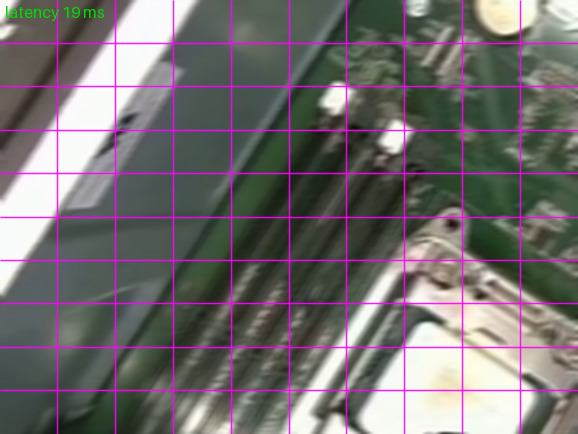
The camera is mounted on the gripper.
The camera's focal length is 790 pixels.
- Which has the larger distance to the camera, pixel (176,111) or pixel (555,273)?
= pixel (555,273)
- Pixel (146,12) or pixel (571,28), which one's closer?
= pixel (146,12)
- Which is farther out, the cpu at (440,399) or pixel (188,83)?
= cpu at (440,399)
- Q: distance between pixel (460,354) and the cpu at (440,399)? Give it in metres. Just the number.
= 0.015
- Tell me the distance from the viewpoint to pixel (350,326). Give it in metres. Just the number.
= 0.243
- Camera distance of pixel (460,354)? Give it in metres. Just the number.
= 0.233
